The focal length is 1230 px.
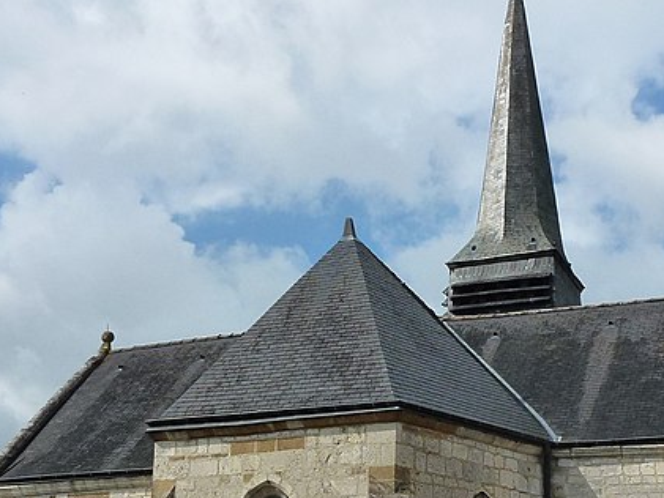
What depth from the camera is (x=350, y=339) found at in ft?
61.1

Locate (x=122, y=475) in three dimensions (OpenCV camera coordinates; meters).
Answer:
(-3.86, 4.18, 22.82)

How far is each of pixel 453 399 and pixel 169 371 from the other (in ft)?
30.7

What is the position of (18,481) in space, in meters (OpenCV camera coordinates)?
(-6.15, 4.57, 24.40)

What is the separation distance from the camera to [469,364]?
20.8 m

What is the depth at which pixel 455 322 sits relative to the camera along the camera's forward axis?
24.9m

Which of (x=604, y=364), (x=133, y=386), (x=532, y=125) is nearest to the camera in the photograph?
(x=604, y=364)

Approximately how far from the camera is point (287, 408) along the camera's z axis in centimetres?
1764

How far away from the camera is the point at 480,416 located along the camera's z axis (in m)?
18.8

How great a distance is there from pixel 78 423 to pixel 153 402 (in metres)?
1.81

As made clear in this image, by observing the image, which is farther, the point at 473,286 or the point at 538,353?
the point at 473,286

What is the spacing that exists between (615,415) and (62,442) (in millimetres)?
11347

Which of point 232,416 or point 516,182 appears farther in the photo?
point 516,182

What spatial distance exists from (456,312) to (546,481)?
30.6 feet

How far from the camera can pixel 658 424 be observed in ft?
65.9

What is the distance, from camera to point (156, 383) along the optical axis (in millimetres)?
25963

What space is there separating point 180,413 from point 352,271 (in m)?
3.72

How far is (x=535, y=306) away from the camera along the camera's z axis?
28207 mm

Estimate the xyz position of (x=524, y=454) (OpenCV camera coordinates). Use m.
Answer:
(3.12, 3.34, 19.78)

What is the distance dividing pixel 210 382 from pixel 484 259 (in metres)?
11.6

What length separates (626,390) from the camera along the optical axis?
832 inches

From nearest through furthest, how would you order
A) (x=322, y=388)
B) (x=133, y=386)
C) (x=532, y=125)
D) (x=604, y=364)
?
(x=322, y=388)
(x=604, y=364)
(x=133, y=386)
(x=532, y=125)
